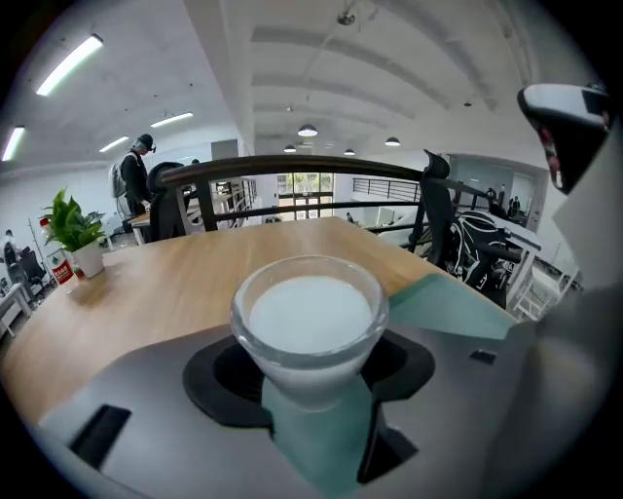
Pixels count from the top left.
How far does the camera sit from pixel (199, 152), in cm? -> 379.1 cm
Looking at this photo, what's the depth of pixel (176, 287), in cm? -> 22.3 cm
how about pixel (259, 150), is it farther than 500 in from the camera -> no
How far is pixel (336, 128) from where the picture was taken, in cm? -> 583.4 cm
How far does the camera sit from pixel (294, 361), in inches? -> 2.2 in
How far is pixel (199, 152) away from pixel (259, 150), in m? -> 3.376 m
